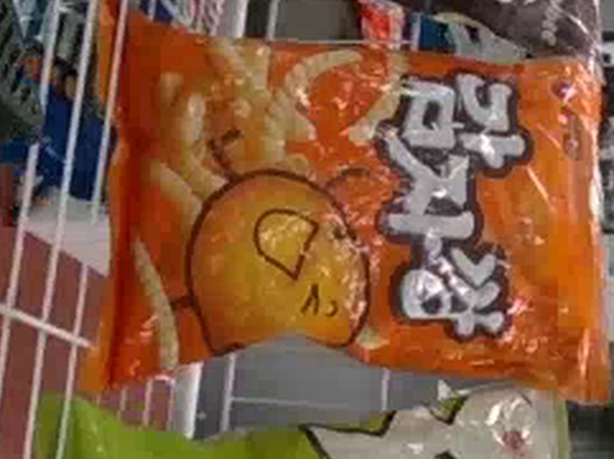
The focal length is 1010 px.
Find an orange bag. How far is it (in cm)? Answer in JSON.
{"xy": [383, 205], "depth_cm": 41.9}
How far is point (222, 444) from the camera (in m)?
0.404
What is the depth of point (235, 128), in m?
0.405
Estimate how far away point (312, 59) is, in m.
0.421
